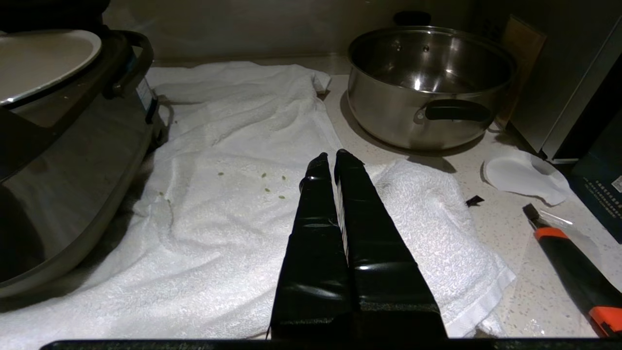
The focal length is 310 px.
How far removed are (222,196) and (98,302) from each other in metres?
0.172

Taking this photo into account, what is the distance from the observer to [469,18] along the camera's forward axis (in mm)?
641

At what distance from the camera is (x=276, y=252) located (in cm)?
35.0

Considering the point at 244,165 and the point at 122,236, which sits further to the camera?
the point at 244,165

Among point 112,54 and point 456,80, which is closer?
point 112,54

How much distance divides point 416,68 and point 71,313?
61.7 centimetres

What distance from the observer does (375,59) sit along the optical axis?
57.4 cm

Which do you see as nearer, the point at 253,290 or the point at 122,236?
the point at 253,290

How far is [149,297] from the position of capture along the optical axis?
311mm

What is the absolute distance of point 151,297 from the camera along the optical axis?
0.311m

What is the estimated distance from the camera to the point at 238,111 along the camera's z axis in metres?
0.552

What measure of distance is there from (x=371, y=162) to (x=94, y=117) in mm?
357

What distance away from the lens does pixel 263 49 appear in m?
0.691

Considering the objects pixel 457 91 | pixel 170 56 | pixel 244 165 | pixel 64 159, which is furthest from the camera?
pixel 170 56

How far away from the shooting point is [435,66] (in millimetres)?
582

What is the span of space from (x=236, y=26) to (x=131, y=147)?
39.0 centimetres

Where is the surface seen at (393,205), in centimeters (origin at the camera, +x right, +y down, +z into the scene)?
(8.0, 2.9, 30.7)

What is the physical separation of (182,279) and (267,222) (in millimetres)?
111

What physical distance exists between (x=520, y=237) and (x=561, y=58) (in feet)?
0.812

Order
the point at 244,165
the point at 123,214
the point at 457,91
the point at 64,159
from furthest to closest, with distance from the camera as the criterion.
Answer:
the point at 457,91 > the point at 244,165 > the point at 123,214 > the point at 64,159

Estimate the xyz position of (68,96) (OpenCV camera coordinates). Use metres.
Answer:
(-0.236, -0.076, 0.302)

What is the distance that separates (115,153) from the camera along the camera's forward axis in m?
0.356

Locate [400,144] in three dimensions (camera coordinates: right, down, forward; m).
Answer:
(0.136, -0.048, 0.485)
